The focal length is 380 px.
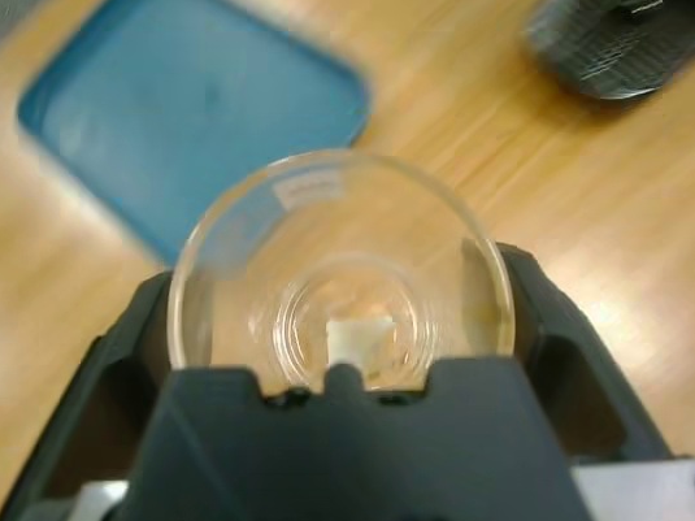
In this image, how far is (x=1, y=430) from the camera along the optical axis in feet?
0.768

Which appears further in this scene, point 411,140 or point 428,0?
point 428,0

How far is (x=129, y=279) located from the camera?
0.817ft

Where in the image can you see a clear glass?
[341,272]

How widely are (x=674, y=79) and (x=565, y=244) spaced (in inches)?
4.76

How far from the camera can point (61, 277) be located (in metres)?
0.257

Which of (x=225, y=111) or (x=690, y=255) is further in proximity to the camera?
(x=225, y=111)

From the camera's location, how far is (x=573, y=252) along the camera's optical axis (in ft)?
0.702

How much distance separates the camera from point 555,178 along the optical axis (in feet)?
0.742

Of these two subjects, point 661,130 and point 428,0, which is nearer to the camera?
point 661,130

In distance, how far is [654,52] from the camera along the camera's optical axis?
21.0 cm

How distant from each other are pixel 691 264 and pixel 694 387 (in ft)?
0.208

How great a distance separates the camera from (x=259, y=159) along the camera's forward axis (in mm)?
255

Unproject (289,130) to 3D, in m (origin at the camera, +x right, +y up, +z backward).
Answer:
(-0.038, 0.085, -0.257)

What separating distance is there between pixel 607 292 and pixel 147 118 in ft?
1.020

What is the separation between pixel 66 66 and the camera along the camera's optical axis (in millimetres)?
296

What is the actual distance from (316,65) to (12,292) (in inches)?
10.27

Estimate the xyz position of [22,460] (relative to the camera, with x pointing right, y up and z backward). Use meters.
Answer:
(-0.205, -0.126, -0.227)
